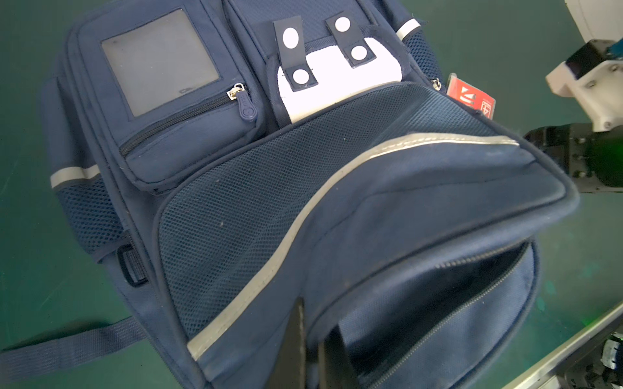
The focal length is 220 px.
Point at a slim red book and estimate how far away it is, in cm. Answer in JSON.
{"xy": [472, 98], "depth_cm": 32.8}
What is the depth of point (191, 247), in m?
0.14
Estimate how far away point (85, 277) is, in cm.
21.0
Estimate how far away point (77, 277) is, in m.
0.21
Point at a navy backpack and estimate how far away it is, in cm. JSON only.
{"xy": [336, 188], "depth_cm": 13.2}
